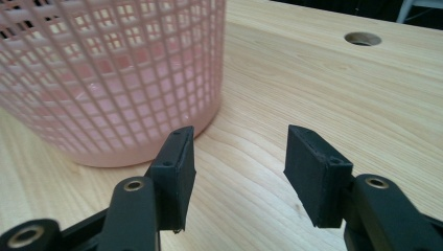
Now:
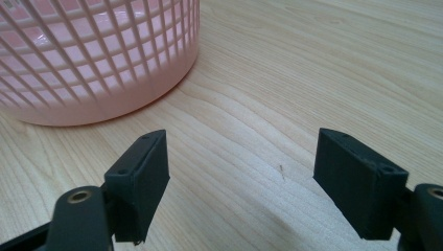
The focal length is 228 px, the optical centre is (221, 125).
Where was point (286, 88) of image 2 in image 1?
hidden
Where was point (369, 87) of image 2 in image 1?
[376, 130]
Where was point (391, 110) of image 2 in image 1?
[398, 152]
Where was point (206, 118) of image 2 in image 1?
[229, 160]
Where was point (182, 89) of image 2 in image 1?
[208, 133]
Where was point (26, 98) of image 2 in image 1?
[86, 147]
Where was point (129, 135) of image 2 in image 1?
hidden
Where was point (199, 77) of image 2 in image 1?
[222, 122]
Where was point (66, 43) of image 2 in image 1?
[123, 107]
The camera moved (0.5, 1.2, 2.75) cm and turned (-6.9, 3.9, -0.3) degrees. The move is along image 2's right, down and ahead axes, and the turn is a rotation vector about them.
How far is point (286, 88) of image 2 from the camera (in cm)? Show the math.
Same point in image 1: hidden, so can't triangulate
Depth by eye ≈ 19.1 cm
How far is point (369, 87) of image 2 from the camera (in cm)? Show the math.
Same point in image 1: (376, 130)
Lens distortion: small
With the camera's turn undone = (376, 130) rotated by (6.9, -3.9, 0.3) degrees = (355, 104)
Shift in y = 104 - 87 = 17 px
Pixels from centre = 104 - 125 = -21 px
Depth = (focal length * move down - pixels from centre * move ahead) / shift = (228 * 1.2 - (-21) * 2.75) / 17 = (273.6 - (-57.75)) / 17 = 331.35 / 17 = 19.5 cm
